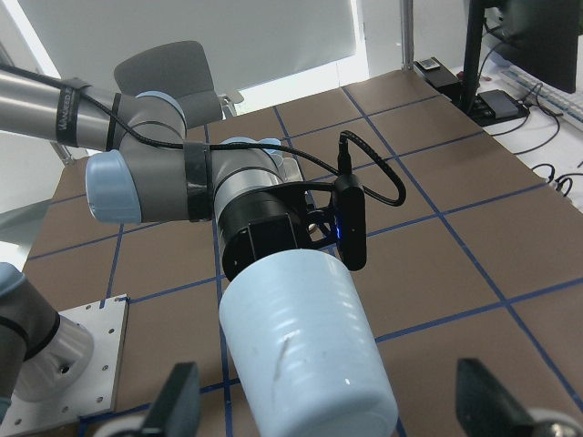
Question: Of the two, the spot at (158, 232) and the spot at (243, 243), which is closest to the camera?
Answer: The spot at (243, 243).

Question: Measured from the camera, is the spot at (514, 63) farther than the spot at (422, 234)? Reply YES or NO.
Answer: YES.

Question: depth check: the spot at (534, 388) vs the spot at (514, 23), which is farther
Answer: The spot at (514, 23).

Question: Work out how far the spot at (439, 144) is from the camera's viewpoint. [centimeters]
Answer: Around 106.6 centimeters.

